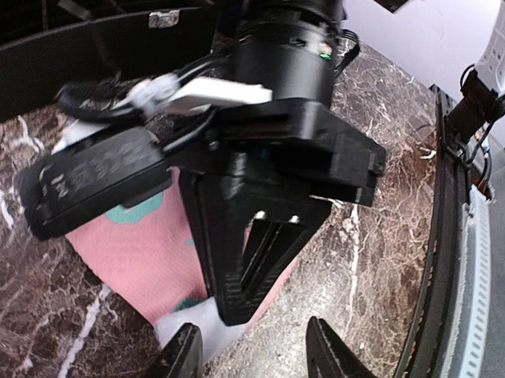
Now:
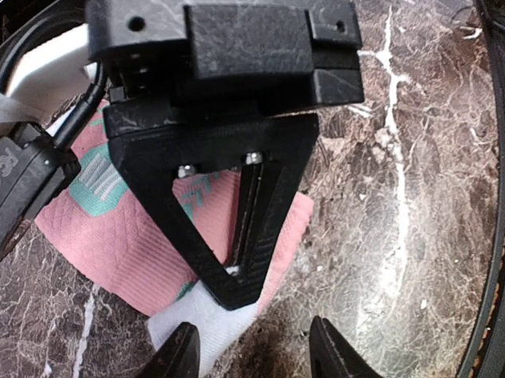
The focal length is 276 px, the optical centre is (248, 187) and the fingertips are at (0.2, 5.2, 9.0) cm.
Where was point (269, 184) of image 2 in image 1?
[287, 239]
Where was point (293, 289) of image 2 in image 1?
[274, 321]
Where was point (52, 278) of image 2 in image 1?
[53, 274]
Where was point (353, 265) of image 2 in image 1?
[316, 310]
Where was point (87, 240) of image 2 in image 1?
[103, 241]
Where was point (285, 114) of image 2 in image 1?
[317, 197]
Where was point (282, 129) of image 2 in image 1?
[318, 208]
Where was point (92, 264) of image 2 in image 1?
[105, 263]
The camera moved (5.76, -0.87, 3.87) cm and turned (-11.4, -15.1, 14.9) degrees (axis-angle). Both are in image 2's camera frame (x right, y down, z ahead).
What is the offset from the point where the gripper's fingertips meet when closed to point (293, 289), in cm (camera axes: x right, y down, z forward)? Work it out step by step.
Same point in image 1: (274, 321)
Lens distortion: large, but it has little effect on this depth
Without the rotation = (274, 321) rotated by (11.4, 15.1, -14.9) degrees = (373, 246)
Parallax in x = 373 − 293 = 80 px
Pixels from centre = 373 − 248 = 125 px
Depth = (focal length × move right − pixels from centre × move ahead) / parallax = (276 × 5.76 − 125 × 3.87) / 80 = (1589.76 − 483.75) / 80 = 1106.01 / 80 = 13.8 cm
Right of the camera ≈ 2.4 cm
Down from the camera ≈ 5.5 cm
From the fingertips = (right, down, depth) − fingertips = (2.4, 5.5, 13.8) − (0.2, 5.2, 9.0) = (2.2, 0.3, 4.8) cm
Would closing now pinch that exact spot? no
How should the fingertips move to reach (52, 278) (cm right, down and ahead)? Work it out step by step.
Same point in image 1: (53, 274)
Lens distortion: too large to triangulate
Estimated depth ≈ 14.2 cm
Right of the camera ≈ -12.8 cm
Down from the camera ≈ 5.9 cm
From the fingertips = (right, down, depth) − fingertips = (-12.8, 5.9, 14.2) − (0.2, 5.2, 9.0) = (-13.0, 0.7, 5.2) cm
Would closing now pinch that exact spot? no
